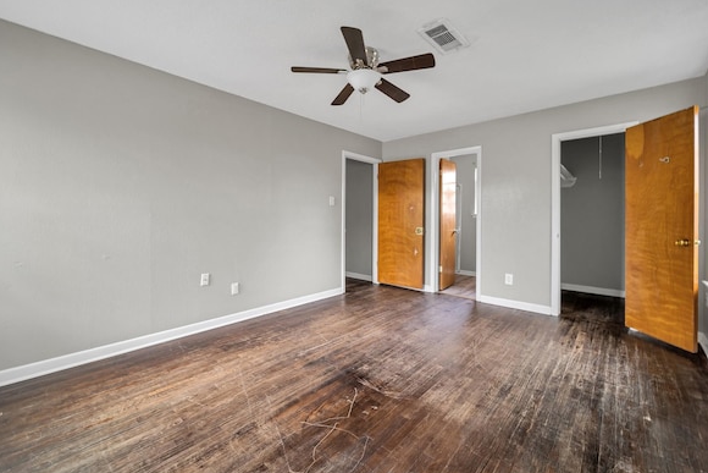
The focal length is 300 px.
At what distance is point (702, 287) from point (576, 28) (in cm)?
265

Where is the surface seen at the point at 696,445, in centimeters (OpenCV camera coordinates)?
(178, 109, 151)

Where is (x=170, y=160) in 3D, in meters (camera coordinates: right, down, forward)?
(-1.76, -0.72, 2.99)

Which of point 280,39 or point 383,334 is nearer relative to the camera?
point 280,39

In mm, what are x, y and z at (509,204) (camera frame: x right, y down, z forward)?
(2101, -421, 4012)

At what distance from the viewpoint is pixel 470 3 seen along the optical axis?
6.37ft

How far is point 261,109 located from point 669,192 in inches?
165

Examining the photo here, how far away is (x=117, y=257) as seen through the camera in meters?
2.70

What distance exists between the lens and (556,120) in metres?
3.63

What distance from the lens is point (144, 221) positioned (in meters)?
2.85

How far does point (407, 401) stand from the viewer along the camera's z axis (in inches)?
77.0

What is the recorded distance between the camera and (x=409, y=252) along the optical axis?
16.5ft

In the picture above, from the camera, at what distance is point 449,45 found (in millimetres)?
2399

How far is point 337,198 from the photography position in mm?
4673

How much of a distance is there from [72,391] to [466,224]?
6265 mm

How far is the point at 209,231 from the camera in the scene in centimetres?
327

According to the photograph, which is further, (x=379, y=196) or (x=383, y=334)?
(x=379, y=196)

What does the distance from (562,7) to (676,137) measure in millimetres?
1665

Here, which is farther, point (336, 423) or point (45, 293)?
point (45, 293)

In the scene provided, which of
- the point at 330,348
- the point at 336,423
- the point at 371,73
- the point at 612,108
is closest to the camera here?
the point at 336,423

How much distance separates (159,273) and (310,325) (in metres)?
1.57

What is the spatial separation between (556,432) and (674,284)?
6.71ft

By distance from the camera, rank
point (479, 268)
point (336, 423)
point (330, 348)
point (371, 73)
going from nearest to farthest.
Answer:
1. point (336, 423)
2. point (371, 73)
3. point (330, 348)
4. point (479, 268)
